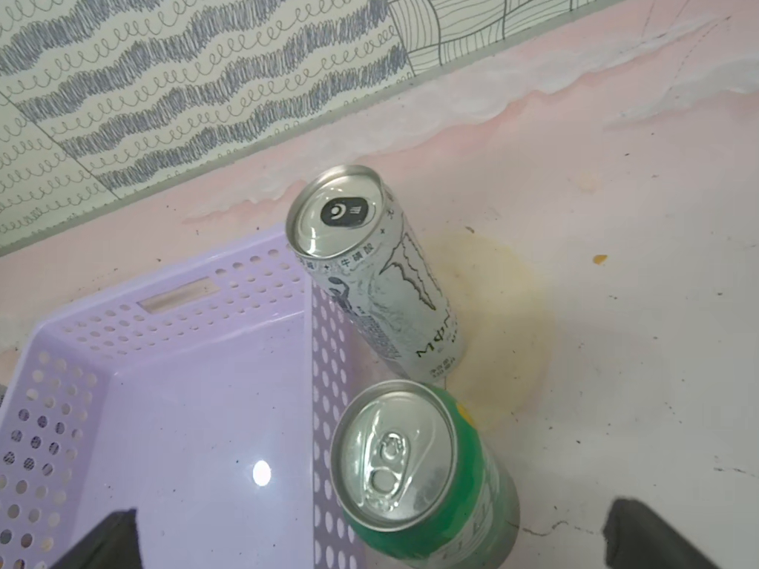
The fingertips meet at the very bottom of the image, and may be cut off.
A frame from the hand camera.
fingertips to the bright green can at pixel (429,500) along approach axis (centimeters) = 6.5
camera-to-lavender basket at pixel (181,389) distance (centimeters) = 41.3
end effector approach distance the silver-white can at pixel (349,234) (centimeters) = 14.8
lateral correction for the lavender basket at pixel (181,389) (centimeters) = 15.9 to the left
TCP lateral offset to the silver-white can at pixel (349,234) (centimeters) = 1.1 to the left
